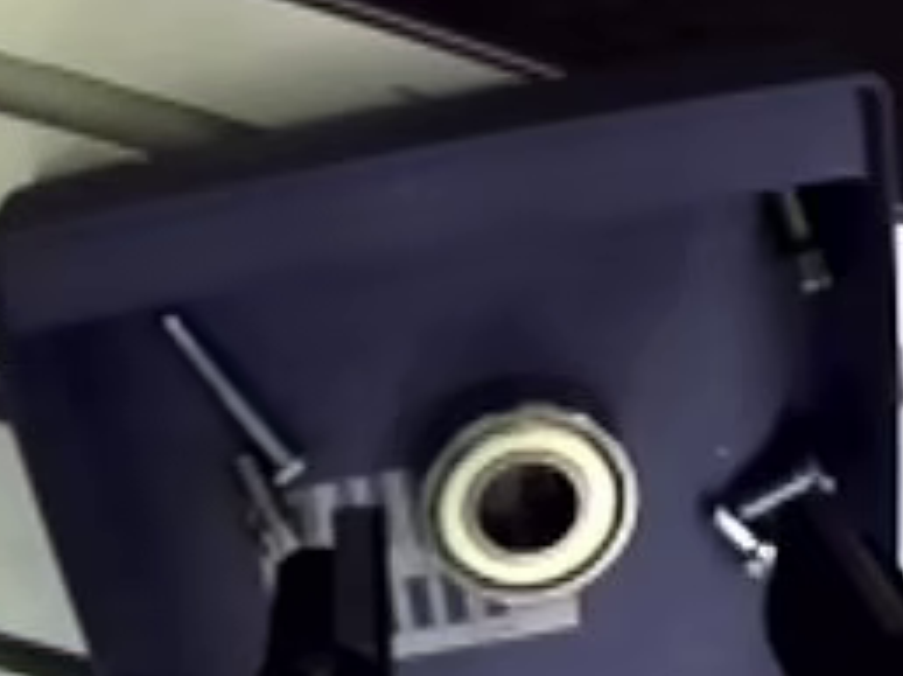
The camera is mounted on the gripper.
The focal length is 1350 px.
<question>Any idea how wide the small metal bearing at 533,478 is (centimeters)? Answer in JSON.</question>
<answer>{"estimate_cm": 3.2}</answer>
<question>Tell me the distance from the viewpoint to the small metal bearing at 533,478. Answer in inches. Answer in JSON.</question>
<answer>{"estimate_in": 8.4}</answer>
